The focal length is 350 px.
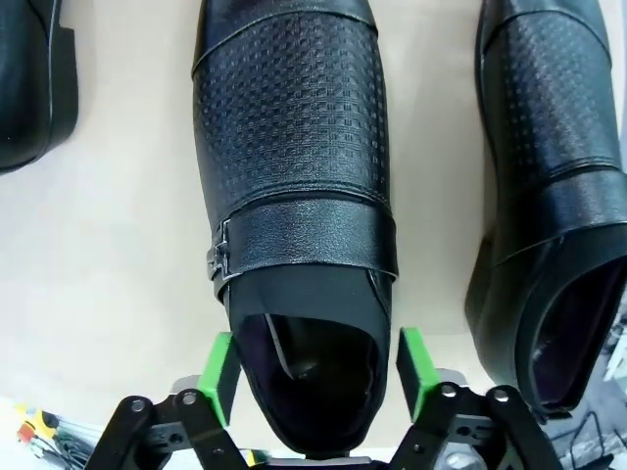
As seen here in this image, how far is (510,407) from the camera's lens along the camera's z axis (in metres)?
0.083

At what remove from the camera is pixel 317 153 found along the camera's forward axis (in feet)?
0.393

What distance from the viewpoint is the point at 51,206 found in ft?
0.676

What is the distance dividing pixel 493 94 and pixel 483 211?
0.074m

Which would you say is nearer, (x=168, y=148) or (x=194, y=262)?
(x=168, y=148)

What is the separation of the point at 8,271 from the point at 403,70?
0.347 metres

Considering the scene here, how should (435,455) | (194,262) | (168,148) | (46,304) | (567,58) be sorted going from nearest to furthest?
1. (435,455)
2. (567,58)
3. (168,148)
4. (194,262)
5. (46,304)

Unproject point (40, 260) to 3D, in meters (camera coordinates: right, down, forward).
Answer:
(-0.219, 0.016, 0.227)

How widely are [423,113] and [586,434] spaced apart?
299.0 cm

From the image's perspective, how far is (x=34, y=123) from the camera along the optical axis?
140 millimetres

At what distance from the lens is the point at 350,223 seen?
117mm

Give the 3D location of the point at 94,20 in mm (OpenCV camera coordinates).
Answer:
(-128, -130, 152)

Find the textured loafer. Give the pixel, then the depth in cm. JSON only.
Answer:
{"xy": [293, 148], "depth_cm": 12.1}

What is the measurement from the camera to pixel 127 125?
18.2 centimetres

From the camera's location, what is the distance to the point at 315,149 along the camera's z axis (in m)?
0.120

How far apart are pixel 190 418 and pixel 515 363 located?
5.94 inches

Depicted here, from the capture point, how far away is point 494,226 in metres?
0.205
